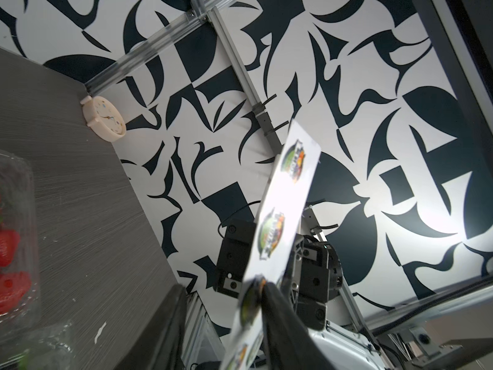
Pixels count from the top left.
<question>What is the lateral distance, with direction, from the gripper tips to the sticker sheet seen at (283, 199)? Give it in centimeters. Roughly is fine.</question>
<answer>3 right</answer>
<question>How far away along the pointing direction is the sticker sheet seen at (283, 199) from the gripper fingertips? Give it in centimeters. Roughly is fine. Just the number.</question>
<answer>2</answer>
